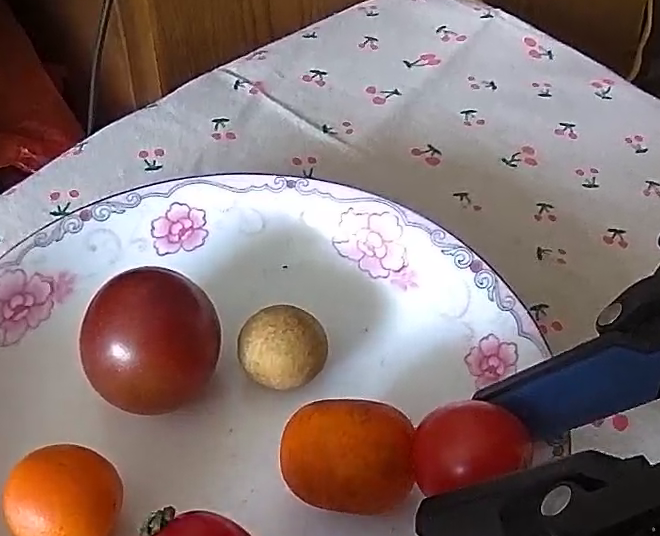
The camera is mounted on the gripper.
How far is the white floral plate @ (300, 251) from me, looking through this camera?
10 inches
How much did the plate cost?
I can't tell the plate's price from a photo.
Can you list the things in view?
I can see a floral plate holding a dark reddish-brown round fruit, a tan ball-like item, two orange fruits and two red ones, plus black and blue gripper jaws, a cherry-patterned cloth, a wooden surface behind it and some red material at the left edge.
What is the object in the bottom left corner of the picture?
It is a round, smooth orange fruit, partly cut off by the edge of the photo.
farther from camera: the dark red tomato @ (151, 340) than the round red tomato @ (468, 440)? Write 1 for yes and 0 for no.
1
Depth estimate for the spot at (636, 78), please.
25 inches
